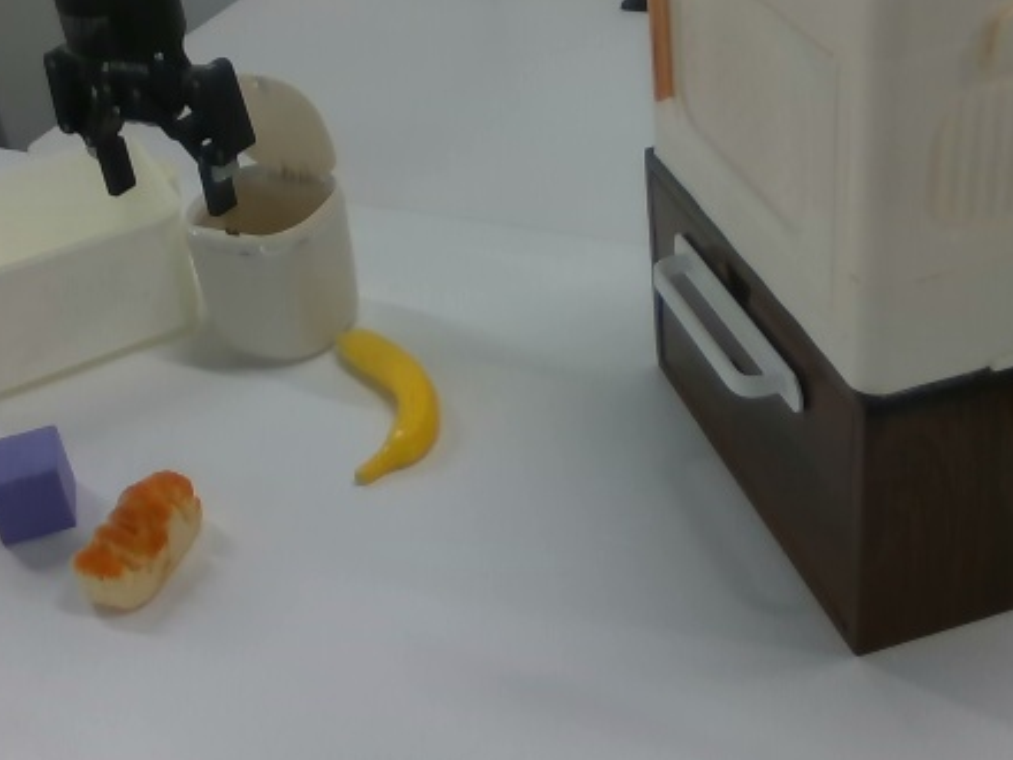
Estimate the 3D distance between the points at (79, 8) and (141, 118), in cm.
8.8
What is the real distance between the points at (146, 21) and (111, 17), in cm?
2.1
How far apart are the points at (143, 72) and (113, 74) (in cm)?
2.8
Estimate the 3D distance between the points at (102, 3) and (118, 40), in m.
0.024
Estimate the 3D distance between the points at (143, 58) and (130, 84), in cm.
2.7
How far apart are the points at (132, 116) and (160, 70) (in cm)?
5.0
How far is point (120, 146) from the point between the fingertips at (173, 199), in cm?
5.4
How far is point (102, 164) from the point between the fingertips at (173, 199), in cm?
5.4
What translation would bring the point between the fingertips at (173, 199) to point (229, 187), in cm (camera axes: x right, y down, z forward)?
4.3, -0.5, -3.9
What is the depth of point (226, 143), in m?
0.867
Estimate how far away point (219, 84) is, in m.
0.860
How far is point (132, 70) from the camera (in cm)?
88.0
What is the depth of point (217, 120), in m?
0.860
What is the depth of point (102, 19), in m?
0.838
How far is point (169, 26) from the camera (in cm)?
85.9
